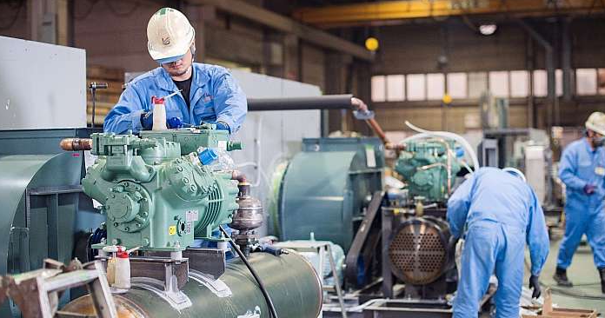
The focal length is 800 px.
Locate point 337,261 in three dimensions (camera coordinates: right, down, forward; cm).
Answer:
(26, 75, 583)

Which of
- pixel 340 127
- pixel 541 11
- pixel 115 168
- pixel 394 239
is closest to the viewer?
pixel 115 168

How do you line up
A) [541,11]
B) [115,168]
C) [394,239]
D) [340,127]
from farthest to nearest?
[340,127] > [541,11] > [394,239] > [115,168]

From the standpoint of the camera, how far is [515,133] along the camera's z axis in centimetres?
824

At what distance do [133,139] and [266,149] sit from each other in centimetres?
374

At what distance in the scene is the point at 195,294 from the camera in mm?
2778

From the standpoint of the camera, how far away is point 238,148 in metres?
3.11

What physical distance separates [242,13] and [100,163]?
9.05 metres

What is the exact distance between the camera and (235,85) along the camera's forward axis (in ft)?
11.6

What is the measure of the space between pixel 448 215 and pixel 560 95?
13945 mm

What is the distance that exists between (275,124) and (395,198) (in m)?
1.18

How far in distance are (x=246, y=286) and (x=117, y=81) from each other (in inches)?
264

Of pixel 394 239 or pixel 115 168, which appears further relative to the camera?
pixel 394 239

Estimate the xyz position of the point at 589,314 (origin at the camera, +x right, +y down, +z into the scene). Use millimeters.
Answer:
(1699, 923, 4703)

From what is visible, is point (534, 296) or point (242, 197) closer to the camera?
point (242, 197)

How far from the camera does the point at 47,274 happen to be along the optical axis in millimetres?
2108

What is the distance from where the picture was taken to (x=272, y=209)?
6.41 metres

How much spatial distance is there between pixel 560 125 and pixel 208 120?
15.3 m

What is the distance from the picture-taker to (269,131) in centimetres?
643

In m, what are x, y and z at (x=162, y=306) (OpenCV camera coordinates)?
(-0.45, 0.48, 2.59)

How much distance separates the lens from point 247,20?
42.5ft

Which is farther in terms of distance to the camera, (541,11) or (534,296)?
(541,11)

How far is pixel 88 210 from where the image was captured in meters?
3.53
